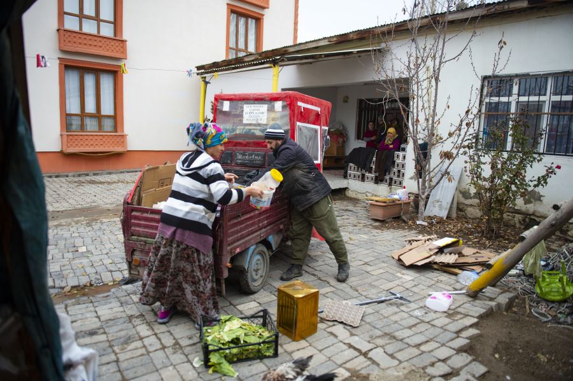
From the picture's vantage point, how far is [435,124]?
8477 mm

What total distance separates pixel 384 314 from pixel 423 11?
271 inches

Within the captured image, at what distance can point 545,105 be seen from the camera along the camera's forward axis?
714 centimetres

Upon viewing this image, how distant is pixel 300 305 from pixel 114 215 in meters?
5.70

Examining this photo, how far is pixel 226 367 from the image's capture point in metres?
2.96

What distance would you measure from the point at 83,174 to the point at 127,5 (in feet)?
19.8

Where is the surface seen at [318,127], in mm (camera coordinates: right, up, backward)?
(503, 986, -6180)

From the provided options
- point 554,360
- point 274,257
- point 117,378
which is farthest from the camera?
point 274,257

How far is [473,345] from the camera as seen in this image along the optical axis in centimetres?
356

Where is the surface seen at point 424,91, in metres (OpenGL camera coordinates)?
(3.07, 2.21, -8.80)

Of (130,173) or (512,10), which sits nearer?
(512,10)

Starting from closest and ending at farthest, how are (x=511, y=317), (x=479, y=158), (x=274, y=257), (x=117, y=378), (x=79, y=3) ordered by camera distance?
(x=117, y=378), (x=511, y=317), (x=274, y=257), (x=479, y=158), (x=79, y=3)

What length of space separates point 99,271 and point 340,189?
23.0 feet

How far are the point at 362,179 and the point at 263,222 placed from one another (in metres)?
6.26

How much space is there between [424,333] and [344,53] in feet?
23.4

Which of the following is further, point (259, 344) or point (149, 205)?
point (149, 205)

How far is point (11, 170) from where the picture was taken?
143 centimetres

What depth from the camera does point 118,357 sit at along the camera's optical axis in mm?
3137

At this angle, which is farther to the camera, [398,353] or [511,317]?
[511,317]

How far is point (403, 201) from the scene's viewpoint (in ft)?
26.9

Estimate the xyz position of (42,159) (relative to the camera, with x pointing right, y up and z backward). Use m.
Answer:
(-7.72, 0.97, -12.49)

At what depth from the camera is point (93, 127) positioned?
13648 mm

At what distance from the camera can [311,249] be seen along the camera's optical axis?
6.09 m
